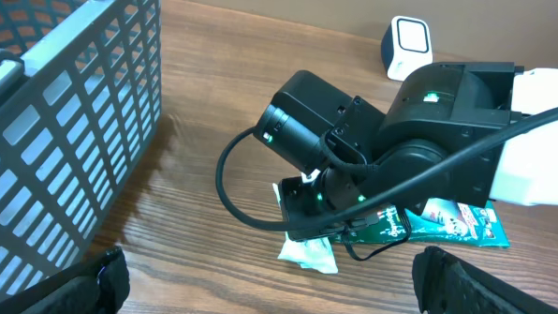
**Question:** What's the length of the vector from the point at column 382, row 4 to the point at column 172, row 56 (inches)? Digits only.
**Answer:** 19.0

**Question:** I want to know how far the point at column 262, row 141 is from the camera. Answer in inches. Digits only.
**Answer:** 9.6

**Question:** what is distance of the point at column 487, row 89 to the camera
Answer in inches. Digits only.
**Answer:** 6.8

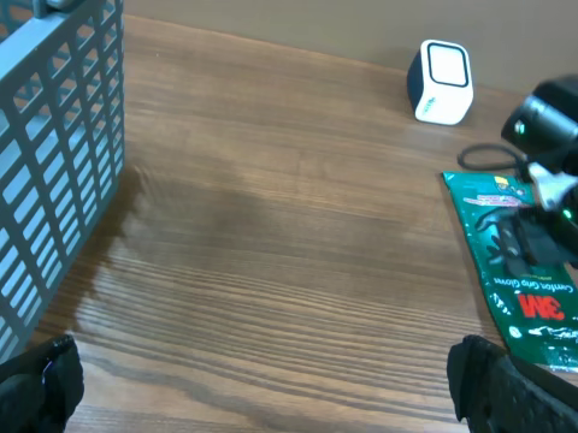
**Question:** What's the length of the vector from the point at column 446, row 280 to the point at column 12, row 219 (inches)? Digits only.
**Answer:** 18.2

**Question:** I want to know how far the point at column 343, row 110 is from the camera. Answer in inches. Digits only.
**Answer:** 25.9

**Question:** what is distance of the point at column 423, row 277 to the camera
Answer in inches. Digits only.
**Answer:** 19.5

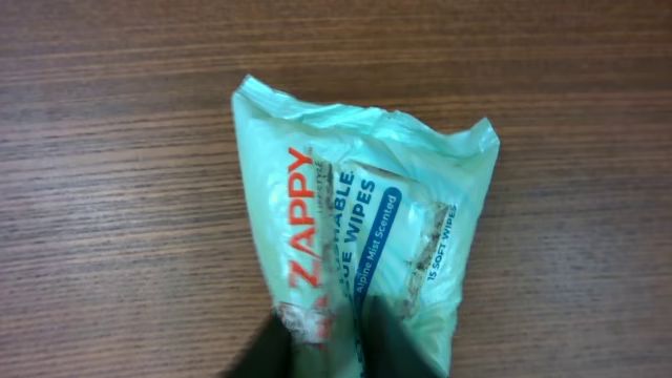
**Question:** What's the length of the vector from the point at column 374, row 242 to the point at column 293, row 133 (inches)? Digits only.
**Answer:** 1.4

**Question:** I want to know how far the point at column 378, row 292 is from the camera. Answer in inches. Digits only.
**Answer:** 3.4

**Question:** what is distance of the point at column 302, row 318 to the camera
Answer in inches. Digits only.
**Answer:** 2.8

